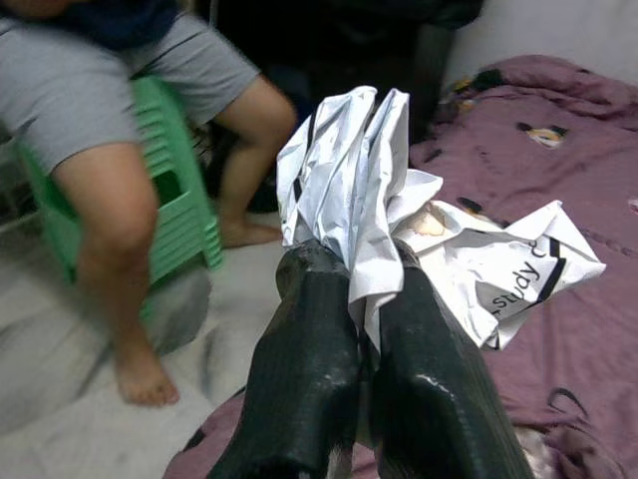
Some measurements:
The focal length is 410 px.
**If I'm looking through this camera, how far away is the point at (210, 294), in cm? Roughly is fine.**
110

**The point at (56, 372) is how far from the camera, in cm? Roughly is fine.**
92

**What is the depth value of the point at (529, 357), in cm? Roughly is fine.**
46

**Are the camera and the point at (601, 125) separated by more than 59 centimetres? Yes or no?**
Yes.

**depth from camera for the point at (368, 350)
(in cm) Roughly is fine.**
6

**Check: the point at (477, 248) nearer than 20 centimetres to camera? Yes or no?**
Yes.

